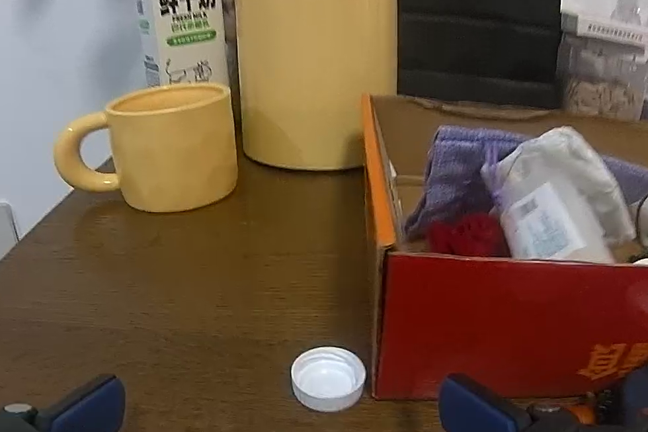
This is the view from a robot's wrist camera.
1. To touch the small white plastic bottle cap @ (328,379), would the camera have to travel farther than the yellow ceramic mug is from it?
no
2. To make the yellow ceramic mug bump the small white plastic bottle cap @ (328,379) by a sideways shove, should the shove go rightward or leftward, as the camera sees it?
rightward
3. For an observer opposite the camera and looking at it, does the yellow ceramic mug appear to the right of the small white plastic bottle cap @ (328,379)?
yes
4. If fog creeps into the image from the bottom edge, which of the yellow ceramic mug or the small white plastic bottle cap @ (328,379) is swallowed first?
the small white plastic bottle cap
5. Suppose the small white plastic bottle cap @ (328,379) were placed in the yellow ceramic mug's spot. Would it appear smaller in the camera image than it does now?
yes
